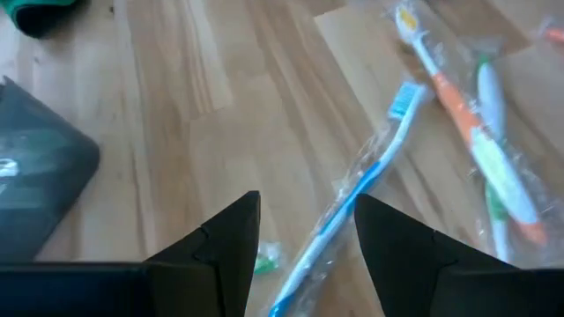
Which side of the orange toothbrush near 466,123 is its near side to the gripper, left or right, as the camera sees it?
Left.
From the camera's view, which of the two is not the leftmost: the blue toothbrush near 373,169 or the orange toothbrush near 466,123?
The orange toothbrush.
